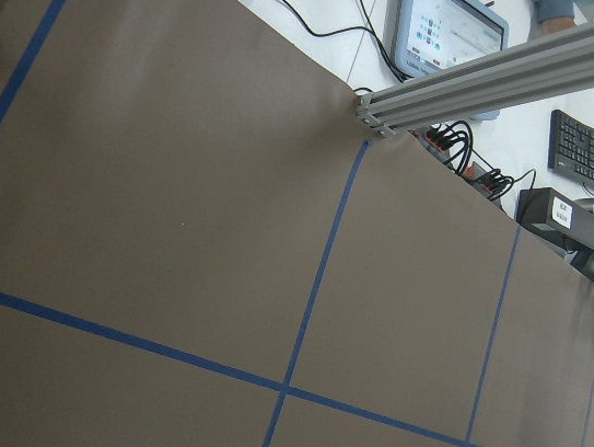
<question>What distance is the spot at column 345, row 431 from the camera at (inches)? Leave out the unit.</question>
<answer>26.7</answer>
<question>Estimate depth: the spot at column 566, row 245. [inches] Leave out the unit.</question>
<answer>45.2</answer>
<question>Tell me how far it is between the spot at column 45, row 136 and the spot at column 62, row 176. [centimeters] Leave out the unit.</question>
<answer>4.0</answer>
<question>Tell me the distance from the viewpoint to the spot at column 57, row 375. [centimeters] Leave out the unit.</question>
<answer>47.5</answer>
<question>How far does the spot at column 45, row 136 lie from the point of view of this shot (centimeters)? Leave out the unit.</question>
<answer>47.5</answer>
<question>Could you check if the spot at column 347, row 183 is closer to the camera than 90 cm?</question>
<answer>Yes</answer>
